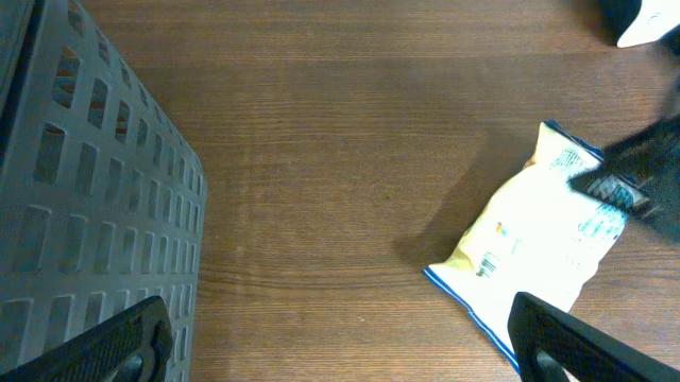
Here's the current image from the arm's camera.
Input: Check if the surface at (x=247, y=65) is closer to camera than the surface at (x=225, y=299). Return JSON.
Output: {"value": false}
Input: What distance is the surface at (x=617, y=63) from the camera at in cm? Return JSON.
Output: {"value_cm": 41.1}
Input: What is the depth value of the surface at (x=498, y=92) in cm? Return JSON.
Output: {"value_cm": 40.8}
